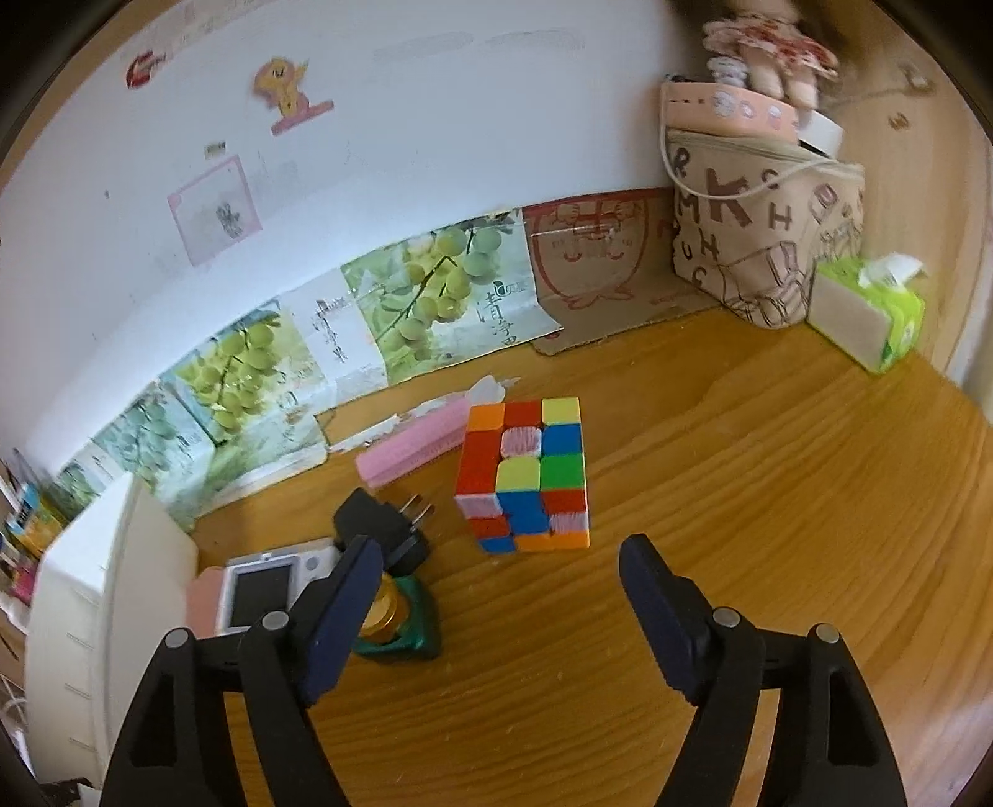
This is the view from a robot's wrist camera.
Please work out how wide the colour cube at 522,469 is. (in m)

~0.053 m

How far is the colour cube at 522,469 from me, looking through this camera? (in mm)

~156 mm

